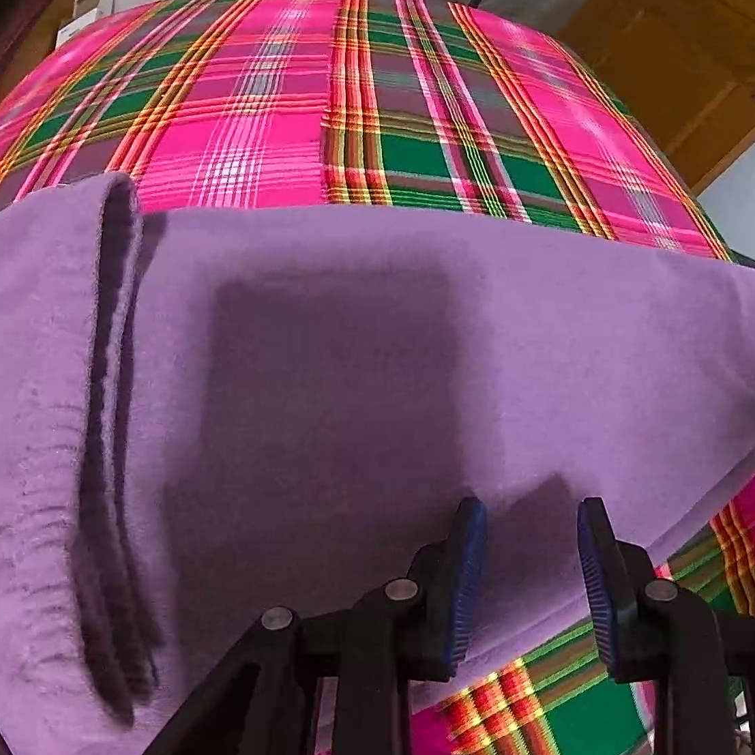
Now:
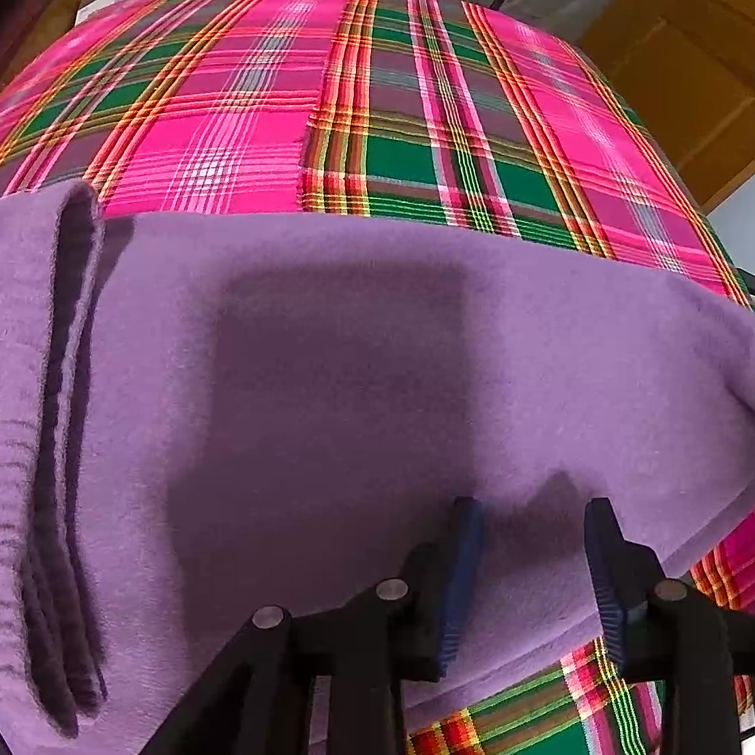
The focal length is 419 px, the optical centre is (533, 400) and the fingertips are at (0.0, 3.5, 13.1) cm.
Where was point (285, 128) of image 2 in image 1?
[300, 129]
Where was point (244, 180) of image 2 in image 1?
[268, 178]
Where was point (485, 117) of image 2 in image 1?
[486, 114]
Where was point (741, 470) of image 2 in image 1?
[733, 447]
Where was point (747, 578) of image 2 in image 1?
out of view
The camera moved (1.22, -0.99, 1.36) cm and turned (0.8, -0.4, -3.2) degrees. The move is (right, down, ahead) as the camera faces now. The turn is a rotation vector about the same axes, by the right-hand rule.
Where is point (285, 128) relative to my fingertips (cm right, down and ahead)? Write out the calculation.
Same point in image 1: (300, 129)
Lens distortion: too large to triangulate
Depth ≈ 15.2 cm
Right of the camera ≈ -12.7 cm
Down from the camera ≈ -13.9 cm
Offset = (right, down, depth) − fingertips = (-12.7, -13.9, 15.2) − (0.0, 3.5, 13.1) = (-12.7, -17.4, 2.1) cm
Between the fingers? no
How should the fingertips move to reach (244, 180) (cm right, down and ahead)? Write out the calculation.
Same point in image 1: (268, 178)
Lens distortion: too large to triangulate
Depth ≈ 13.1 cm
Right of the camera ≈ -12.6 cm
Down from the camera ≈ -9.6 cm
Offset = (right, down, depth) − fingertips = (-12.6, -9.6, 13.1) − (0.0, 3.5, 13.1) = (-12.6, -13.1, 0.0) cm
Between the fingers? no
